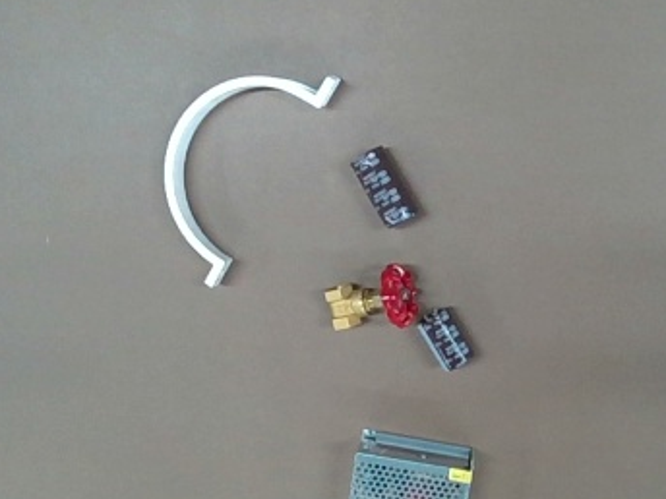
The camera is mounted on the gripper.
> What's the depth of the spot at pixel (421, 128) in this frame? Report lengths in cm. Just the number.
61.2
> nearer the camera? the spot at pixel (82, 420) or the spot at pixel (577, 180)
spot at pixel (577, 180)
> distance from camera to the spot at pixel (364, 113)? Report lengths in cm. Just the number.
61.9
